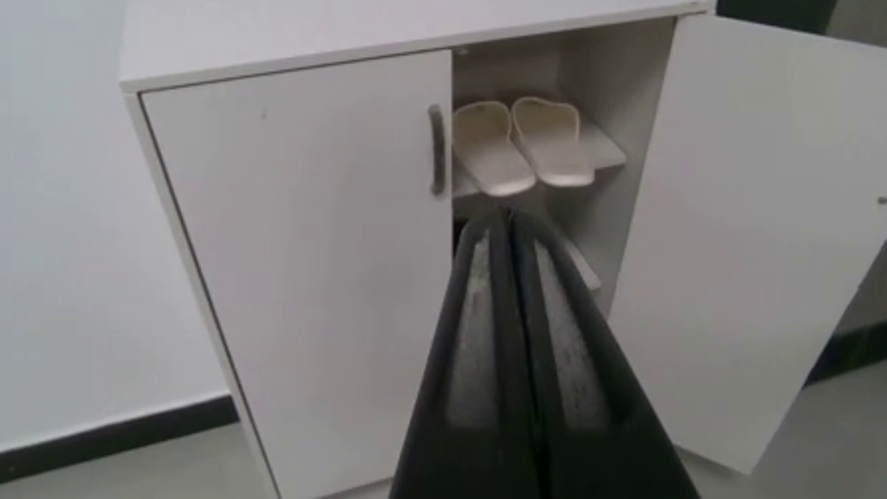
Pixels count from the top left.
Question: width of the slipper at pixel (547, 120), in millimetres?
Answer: 75 mm.

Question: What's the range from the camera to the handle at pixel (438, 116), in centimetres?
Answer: 55.1 cm.

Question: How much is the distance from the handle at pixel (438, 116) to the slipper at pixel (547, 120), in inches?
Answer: 10.1 in.

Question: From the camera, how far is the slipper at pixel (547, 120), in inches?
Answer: 30.3 in.

